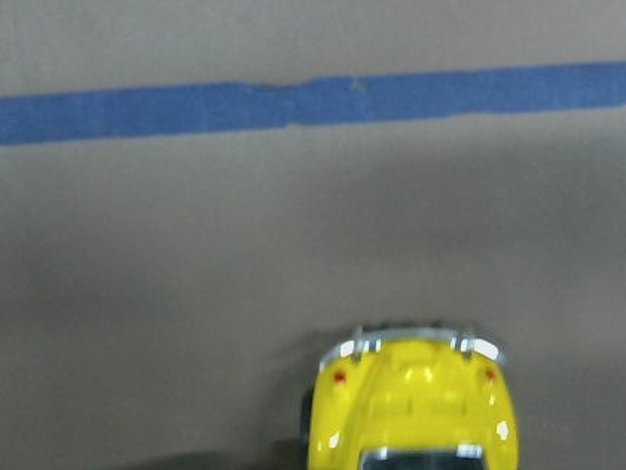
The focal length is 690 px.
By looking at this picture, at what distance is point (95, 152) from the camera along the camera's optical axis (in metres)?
0.159

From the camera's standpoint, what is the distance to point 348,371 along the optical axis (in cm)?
15.4

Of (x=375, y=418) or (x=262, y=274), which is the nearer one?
(x=375, y=418)

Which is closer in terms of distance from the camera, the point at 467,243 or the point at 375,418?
the point at 375,418

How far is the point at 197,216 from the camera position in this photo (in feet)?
0.532

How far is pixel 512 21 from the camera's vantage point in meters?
0.155

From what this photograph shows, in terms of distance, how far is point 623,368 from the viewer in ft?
0.559

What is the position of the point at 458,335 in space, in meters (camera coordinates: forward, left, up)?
(0.167, -0.036, -0.025)

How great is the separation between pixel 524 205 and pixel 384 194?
0.034 m

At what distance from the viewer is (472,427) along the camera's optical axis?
0.141 meters

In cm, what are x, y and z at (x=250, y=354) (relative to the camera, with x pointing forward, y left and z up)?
(16.9, 1.5, -2.9)

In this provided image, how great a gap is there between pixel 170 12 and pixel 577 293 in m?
0.116

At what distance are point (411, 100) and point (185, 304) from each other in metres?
0.071

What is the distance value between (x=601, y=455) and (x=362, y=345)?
73mm

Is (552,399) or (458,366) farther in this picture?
(552,399)

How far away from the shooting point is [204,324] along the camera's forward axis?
0.167 metres

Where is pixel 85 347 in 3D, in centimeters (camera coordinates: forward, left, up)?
(16.8, 5.4, -2.7)

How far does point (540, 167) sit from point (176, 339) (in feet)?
0.315

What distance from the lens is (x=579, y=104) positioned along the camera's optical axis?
0.519ft

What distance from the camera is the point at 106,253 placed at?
0.536 feet

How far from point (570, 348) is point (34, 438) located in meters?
0.134
